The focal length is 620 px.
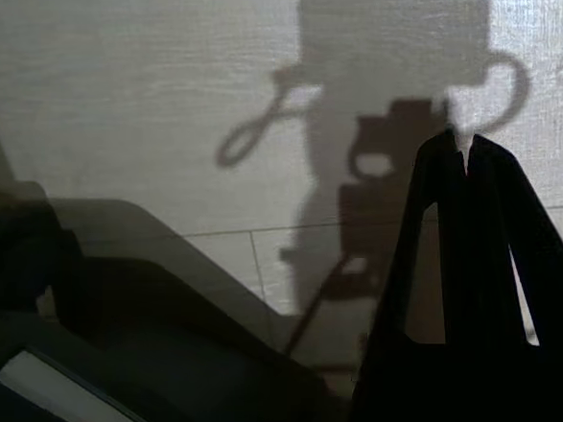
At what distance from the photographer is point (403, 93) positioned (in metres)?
0.430

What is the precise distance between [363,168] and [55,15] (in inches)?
9.50

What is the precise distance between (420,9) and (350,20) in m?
0.049

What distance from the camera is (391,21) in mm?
412

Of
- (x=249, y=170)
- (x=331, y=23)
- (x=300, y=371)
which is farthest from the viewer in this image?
(x=300, y=371)

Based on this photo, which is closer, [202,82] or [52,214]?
[202,82]

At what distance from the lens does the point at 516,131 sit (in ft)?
1.383

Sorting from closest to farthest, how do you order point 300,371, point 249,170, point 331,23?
point 331,23, point 249,170, point 300,371

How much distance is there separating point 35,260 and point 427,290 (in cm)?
28.6

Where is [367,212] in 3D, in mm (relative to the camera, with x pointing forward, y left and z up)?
(475, -67, -1)

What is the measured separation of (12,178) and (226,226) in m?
0.168

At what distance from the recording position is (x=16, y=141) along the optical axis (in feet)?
1.697

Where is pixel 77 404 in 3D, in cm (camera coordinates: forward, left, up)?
(32.5, 9.3, -9.1)

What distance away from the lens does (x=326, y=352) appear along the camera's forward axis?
535 millimetres

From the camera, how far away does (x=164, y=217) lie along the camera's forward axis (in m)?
0.515

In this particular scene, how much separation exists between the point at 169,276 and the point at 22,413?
23.6 cm

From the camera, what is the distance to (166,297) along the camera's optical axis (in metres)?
0.547

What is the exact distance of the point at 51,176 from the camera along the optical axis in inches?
20.59

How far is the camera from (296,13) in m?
0.427

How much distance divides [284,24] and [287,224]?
15.3cm

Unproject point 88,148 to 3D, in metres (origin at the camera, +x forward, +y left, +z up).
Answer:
(0.506, 0.141, 0.049)

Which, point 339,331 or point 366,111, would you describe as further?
point 339,331

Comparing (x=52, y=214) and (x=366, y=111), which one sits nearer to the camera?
(x=366, y=111)
